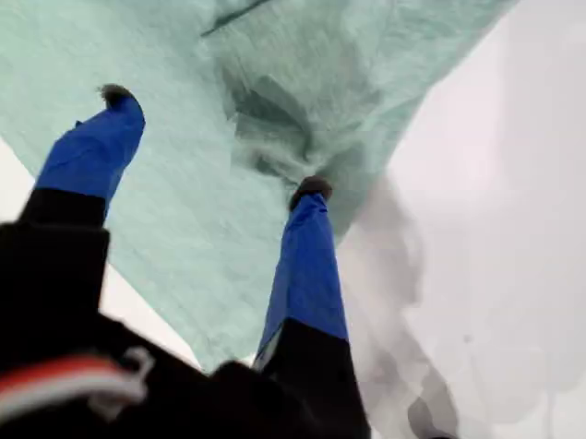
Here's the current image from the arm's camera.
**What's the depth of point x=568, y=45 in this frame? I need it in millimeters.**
174

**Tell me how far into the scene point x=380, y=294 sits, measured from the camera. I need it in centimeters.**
27.5

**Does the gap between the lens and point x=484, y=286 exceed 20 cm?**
Yes.

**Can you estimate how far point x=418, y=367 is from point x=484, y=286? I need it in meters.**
0.080

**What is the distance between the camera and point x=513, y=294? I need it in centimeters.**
23.7

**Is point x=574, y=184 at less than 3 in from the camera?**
No.

